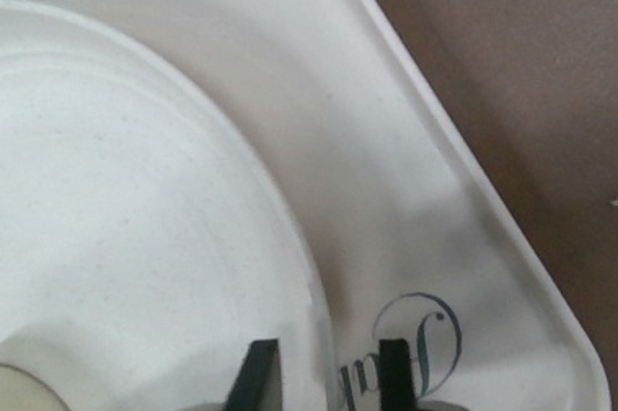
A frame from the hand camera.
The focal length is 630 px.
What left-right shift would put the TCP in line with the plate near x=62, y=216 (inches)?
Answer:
left 3.1
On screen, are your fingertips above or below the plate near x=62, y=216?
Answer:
below
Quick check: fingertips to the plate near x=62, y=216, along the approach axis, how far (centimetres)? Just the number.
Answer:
2.5
